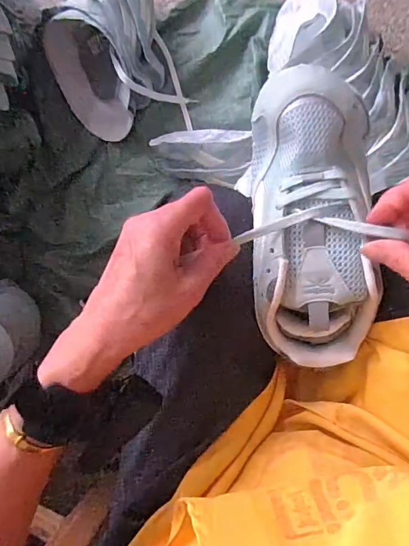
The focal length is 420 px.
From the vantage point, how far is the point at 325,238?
0.32m

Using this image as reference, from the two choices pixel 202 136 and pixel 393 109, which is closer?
pixel 393 109

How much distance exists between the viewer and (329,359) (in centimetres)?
34.8

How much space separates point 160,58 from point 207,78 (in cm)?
9.5

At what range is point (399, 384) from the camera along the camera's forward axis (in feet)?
1.09

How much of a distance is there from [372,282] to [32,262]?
64.8cm

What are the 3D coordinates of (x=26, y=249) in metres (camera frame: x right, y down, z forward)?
(-0.328, -0.043, 0.779)

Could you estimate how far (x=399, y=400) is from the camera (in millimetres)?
331

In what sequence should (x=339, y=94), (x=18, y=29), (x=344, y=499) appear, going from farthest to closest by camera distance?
(x=18, y=29) → (x=339, y=94) → (x=344, y=499)

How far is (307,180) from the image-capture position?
0.33m

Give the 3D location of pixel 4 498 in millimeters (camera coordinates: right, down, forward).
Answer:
(-120, 136, 254)

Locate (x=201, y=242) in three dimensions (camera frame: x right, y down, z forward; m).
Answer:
(-0.002, -0.023, 0.322)

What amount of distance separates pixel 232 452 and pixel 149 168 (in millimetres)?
599

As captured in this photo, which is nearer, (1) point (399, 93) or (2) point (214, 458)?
(2) point (214, 458)

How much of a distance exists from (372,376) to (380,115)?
47.4cm

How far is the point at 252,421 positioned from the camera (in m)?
0.36

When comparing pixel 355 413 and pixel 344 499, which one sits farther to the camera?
pixel 355 413

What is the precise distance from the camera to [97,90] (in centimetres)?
81.7

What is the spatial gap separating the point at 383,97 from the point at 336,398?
1.703 ft

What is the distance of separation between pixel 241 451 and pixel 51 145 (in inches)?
26.11

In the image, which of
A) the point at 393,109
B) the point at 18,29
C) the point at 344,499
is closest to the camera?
the point at 344,499

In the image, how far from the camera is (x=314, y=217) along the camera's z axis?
32.2 cm

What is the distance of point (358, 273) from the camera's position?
1.051 feet
